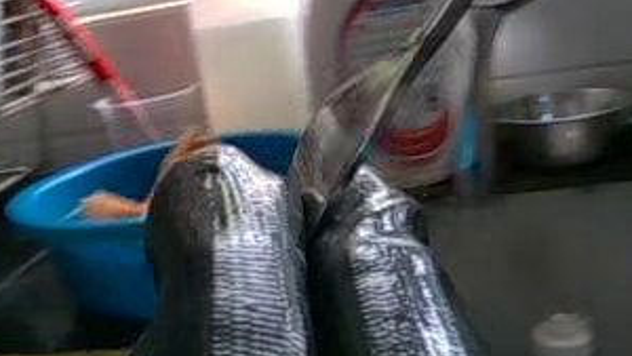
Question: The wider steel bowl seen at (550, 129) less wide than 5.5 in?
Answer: Yes.

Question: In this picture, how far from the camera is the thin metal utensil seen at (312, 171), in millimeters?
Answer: 96 mm.

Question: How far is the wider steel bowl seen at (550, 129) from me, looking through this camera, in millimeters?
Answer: 476 mm.

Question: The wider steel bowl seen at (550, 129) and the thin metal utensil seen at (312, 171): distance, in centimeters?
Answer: 41.8 cm.

